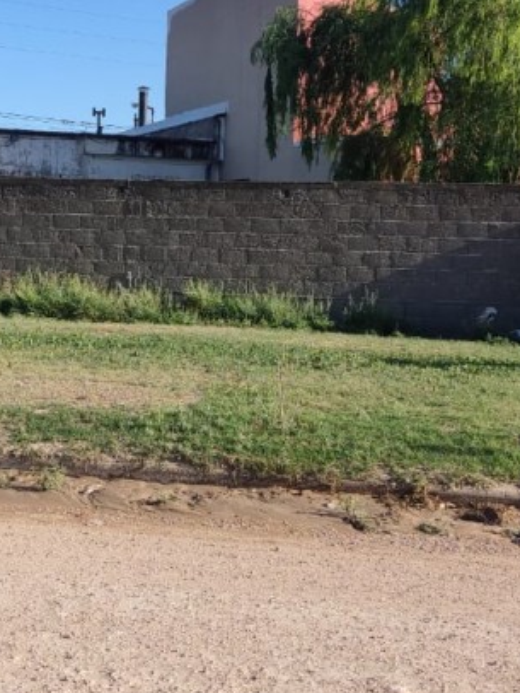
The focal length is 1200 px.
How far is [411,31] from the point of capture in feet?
64.5

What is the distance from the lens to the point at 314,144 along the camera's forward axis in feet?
74.6

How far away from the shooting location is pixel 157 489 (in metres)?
6.82

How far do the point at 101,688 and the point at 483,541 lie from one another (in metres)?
2.85

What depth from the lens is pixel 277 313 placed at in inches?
620

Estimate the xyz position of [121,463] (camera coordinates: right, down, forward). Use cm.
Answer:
(-82, 69, 707)

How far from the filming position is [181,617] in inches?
180

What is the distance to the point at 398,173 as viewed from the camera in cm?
2130

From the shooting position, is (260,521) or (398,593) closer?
(398,593)

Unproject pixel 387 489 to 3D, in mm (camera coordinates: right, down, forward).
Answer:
(716, 803, 6877)

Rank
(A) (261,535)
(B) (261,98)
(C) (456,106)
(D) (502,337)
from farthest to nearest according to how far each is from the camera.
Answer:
1. (B) (261,98)
2. (C) (456,106)
3. (D) (502,337)
4. (A) (261,535)

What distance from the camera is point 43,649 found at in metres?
4.10

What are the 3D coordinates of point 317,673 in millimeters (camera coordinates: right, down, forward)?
(188, 1082, 4028)

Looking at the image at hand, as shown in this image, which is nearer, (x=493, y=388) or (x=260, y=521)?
(x=260, y=521)

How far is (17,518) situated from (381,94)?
16220 mm

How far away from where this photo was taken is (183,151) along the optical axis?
2801 centimetres

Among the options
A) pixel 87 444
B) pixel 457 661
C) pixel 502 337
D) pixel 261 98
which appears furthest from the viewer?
pixel 261 98

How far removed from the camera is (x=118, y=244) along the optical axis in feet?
54.4

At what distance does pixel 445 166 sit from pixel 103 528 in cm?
1503

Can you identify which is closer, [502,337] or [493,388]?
[493,388]

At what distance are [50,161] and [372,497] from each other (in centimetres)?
2024

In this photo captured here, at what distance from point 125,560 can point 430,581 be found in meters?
1.35

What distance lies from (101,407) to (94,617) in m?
3.92
